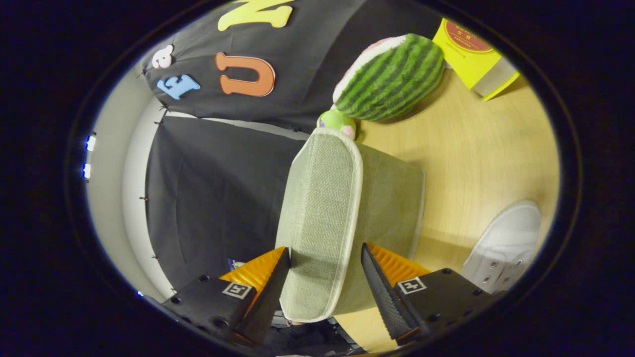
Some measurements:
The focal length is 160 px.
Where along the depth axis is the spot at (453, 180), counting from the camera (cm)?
Looks like 16.5 centimeters.
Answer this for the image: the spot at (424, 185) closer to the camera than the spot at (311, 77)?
Yes.
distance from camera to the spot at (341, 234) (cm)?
Roughly 13.5 centimeters.
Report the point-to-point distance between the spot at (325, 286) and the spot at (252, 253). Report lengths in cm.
Best guess: 93.5 centimeters.
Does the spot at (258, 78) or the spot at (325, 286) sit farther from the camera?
The spot at (258, 78) is deeper.
